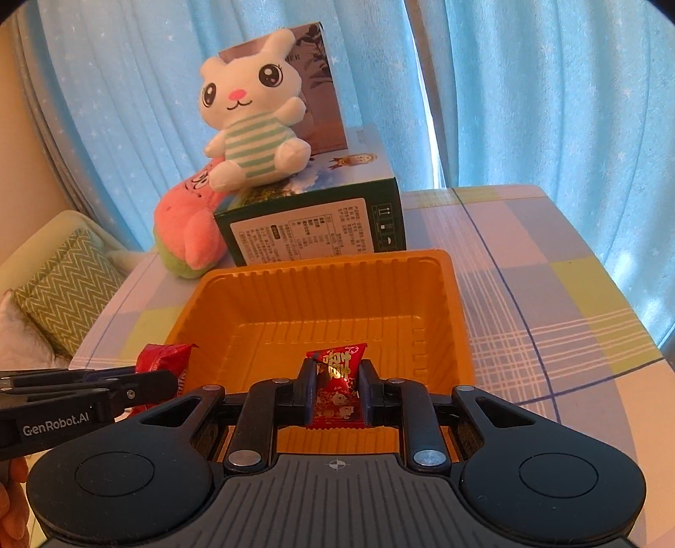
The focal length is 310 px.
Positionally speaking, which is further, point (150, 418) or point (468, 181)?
point (468, 181)

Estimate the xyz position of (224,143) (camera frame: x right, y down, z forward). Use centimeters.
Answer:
(-12.6, -16.3, 30.5)

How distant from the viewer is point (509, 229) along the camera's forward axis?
396mm

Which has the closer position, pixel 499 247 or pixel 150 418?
pixel 150 418

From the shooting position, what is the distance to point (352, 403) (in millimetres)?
122

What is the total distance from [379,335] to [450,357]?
0.101 meters

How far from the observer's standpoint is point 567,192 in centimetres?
49.5

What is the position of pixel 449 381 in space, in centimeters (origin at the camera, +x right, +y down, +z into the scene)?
(8.0, 6.5, 21.3)

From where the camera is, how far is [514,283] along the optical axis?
32.4 centimetres

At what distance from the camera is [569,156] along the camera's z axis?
446 millimetres

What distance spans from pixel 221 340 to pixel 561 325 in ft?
1.206

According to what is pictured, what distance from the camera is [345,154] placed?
14.58 inches

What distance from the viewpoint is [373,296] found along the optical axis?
1.029ft

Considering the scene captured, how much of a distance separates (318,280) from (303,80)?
0.819 feet

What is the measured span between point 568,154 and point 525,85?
158 mm

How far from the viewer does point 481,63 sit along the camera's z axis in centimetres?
41.8

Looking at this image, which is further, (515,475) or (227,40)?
(227,40)

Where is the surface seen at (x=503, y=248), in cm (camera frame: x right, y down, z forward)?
(21.5, -5.6, 36.9)

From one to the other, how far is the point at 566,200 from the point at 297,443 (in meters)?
0.653

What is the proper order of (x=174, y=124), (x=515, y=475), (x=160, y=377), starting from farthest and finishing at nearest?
(x=174, y=124), (x=160, y=377), (x=515, y=475)

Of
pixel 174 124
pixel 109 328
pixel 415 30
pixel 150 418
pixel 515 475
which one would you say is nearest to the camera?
pixel 515 475

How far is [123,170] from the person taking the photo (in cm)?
87.8

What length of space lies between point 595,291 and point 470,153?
37.6 centimetres
